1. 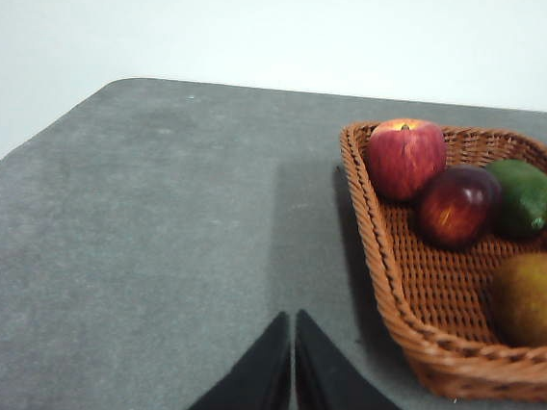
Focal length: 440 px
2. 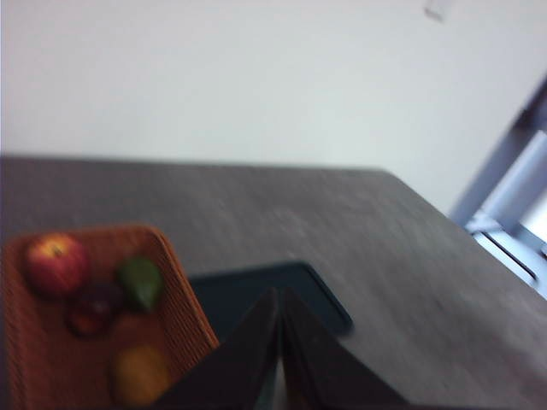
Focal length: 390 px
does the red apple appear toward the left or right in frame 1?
Right.
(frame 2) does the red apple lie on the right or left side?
Left.
